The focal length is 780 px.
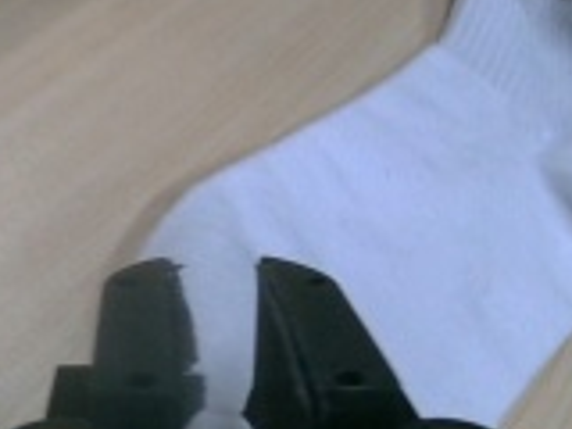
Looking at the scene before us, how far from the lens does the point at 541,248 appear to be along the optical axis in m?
0.222

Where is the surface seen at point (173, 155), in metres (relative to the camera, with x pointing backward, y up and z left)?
(-0.171, 0.013, 0.025)

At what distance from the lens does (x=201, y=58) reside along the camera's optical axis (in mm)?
190

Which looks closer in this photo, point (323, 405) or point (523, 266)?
point (323, 405)

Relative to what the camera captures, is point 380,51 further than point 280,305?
Yes

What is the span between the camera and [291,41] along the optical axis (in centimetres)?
21.1

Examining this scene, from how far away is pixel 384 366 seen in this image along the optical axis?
8.3 centimetres

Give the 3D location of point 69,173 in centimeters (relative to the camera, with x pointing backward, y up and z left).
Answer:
(-15.4, 0.8, 4.4)

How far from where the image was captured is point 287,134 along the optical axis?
193 millimetres

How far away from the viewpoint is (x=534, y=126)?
0.249 metres

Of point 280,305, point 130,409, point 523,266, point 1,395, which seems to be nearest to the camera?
point 130,409

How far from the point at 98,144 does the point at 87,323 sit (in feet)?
0.135

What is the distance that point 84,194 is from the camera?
6.05 inches

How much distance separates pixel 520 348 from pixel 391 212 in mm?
45

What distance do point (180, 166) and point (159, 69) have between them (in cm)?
2.6

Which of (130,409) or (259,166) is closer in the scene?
(130,409)

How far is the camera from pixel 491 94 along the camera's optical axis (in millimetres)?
246

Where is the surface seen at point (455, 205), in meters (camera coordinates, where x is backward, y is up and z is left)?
(-0.212, 0.002, -0.042)

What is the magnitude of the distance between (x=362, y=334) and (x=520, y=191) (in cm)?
15.2

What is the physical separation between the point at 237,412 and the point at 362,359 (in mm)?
56

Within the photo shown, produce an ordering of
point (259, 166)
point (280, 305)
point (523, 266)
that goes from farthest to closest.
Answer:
point (523, 266)
point (259, 166)
point (280, 305)

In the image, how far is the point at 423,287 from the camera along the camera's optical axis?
191 millimetres
